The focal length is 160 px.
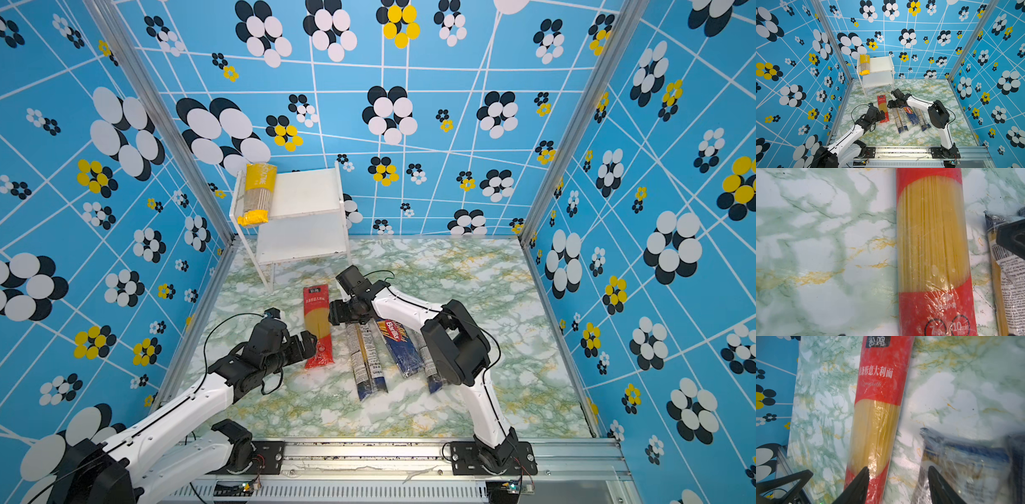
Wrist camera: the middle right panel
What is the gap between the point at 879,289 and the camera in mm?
171

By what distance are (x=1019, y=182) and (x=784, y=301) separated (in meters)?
0.345

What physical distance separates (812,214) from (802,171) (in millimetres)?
41

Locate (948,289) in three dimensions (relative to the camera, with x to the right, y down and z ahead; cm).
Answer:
(5.6, 3.3, 14.3)

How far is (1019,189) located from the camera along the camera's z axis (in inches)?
9.04

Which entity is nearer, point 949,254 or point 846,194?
point 949,254

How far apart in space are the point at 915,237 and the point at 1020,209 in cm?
19.9

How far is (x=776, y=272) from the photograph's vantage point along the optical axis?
0.159 metres

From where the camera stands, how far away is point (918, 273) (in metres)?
0.148

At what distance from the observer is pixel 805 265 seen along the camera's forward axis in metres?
0.163

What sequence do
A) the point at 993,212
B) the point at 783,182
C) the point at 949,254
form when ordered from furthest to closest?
the point at 993,212, the point at 783,182, the point at 949,254

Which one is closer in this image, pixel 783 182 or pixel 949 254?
pixel 949 254

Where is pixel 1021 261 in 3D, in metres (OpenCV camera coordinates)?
(0.161, 0.011, 0.169)

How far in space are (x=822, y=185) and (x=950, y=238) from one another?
0.137m

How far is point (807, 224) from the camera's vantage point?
169 millimetres

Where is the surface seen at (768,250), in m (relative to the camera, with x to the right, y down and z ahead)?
(-0.098, -0.001, 0.161)

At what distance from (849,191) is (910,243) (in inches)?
3.32

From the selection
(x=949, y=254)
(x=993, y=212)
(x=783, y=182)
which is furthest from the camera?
(x=993, y=212)

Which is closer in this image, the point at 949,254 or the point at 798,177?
the point at 949,254

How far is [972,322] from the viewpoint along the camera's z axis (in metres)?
0.144

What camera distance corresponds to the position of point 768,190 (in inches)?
6.64

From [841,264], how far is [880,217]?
0.200 ft

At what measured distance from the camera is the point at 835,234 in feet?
0.564
